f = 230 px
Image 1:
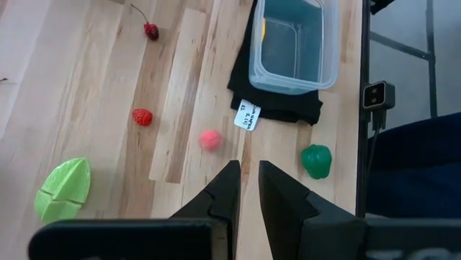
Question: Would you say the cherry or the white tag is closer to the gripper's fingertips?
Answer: The white tag

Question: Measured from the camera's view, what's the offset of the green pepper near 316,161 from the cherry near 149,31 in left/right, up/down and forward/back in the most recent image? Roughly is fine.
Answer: 254 mm right, 194 mm down and 21 mm forward

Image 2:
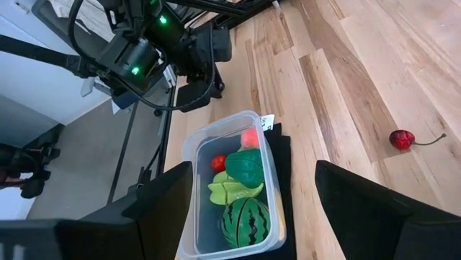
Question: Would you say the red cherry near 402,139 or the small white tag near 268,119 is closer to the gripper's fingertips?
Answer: The red cherry

